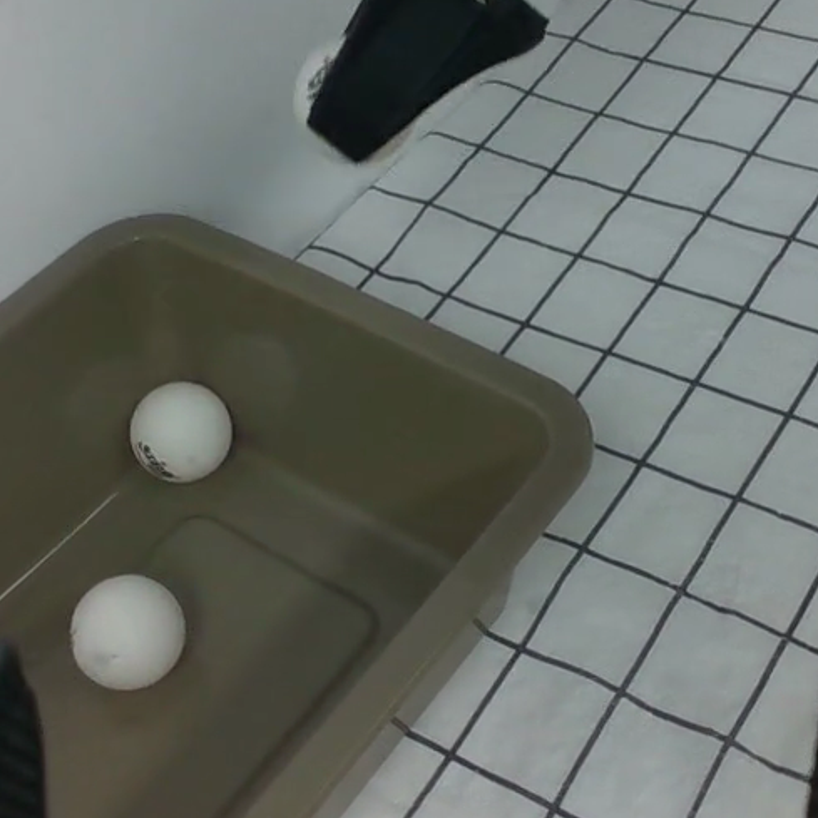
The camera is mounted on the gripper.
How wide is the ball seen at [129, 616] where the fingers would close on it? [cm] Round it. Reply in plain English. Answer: The ball seen at [129, 616] is roughly 4 cm across.
